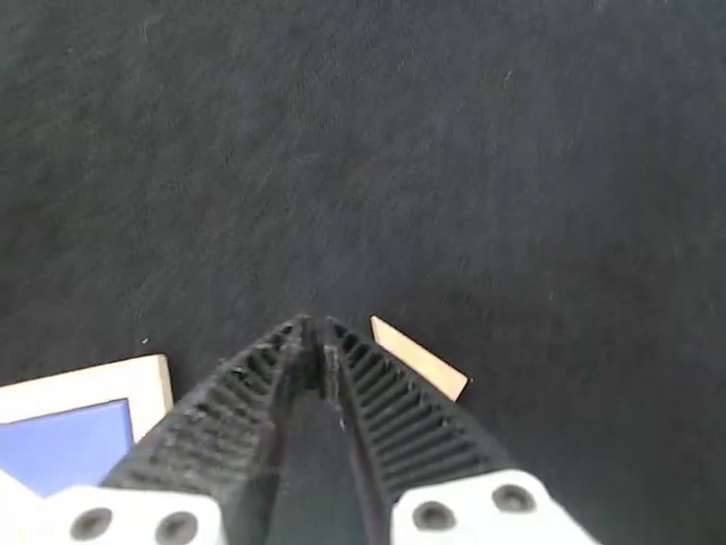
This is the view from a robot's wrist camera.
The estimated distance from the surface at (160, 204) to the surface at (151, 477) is 0.105 m.
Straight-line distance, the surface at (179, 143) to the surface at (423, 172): 0.081 m.
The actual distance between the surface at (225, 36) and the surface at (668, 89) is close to 0.157 m.
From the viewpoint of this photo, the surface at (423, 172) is 0.174 m away.
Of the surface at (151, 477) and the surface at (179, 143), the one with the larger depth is the surface at (179, 143).
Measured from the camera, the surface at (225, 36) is 0.178 m away.
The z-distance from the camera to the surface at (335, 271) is 0.166 m.
